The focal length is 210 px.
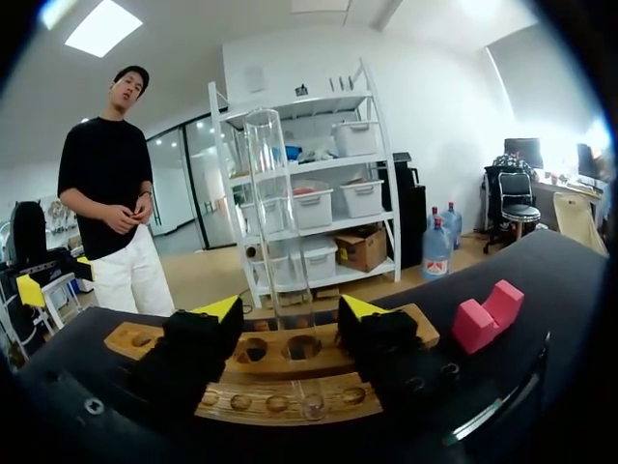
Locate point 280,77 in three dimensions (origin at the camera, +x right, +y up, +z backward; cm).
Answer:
(-15.3, 138.7, -155.2)

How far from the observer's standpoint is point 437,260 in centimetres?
126.2

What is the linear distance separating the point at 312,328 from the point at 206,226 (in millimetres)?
3670

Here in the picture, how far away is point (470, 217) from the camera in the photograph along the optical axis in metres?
1.795

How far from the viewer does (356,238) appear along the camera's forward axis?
55.45 inches

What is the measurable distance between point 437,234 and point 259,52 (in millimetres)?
2311

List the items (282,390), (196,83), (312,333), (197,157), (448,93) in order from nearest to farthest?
(312,333) → (282,390) → (448,93) → (196,83) → (197,157)

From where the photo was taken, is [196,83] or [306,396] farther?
[196,83]

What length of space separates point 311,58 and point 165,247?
4.216 m

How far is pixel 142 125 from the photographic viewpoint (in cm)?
265.4

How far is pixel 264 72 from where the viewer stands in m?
1.539

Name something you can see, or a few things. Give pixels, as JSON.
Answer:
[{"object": "test tube", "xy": [275, 214]}]

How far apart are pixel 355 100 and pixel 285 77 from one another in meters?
0.756

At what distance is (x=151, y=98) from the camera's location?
2.131 meters

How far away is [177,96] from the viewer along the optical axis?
2.377 meters

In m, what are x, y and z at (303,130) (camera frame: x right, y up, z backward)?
(0.061, 0.852, -1.688)

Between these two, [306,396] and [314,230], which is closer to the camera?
[306,396]

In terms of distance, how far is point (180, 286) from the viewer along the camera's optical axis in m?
2.101
